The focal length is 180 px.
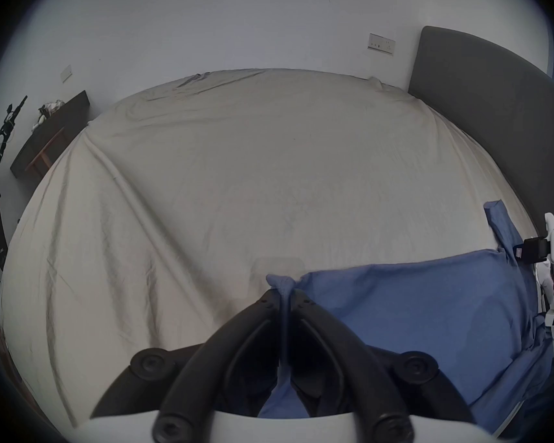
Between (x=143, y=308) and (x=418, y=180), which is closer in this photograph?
(x=143, y=308)

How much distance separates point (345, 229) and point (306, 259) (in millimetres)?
62

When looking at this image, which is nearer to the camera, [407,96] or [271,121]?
[271,121]

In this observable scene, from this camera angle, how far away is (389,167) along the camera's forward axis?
27.2cm

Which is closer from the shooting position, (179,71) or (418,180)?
(418,180)

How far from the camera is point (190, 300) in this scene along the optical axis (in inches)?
6.15

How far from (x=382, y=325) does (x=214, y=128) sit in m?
0.429

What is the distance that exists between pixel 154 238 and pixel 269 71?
947mm

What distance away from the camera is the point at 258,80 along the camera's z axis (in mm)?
611

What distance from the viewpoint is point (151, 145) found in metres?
0.325

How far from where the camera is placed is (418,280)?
0.157m

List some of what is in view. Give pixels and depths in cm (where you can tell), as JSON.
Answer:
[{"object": "blue short-sleeved shirt", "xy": [412, 303], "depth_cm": 14.3}, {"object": "dark wooden table", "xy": [48, 134]}]

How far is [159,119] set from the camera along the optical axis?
41.1 centimetres

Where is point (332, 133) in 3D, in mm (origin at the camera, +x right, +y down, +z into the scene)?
(110, -178, 331)

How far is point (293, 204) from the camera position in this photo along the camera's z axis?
22.5 centimetres

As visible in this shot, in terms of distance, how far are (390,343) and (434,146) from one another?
0.489 meters

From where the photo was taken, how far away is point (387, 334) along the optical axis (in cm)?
13.0

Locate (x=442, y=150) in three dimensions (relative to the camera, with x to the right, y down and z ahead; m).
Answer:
(0.443, -0.185, 0.331)
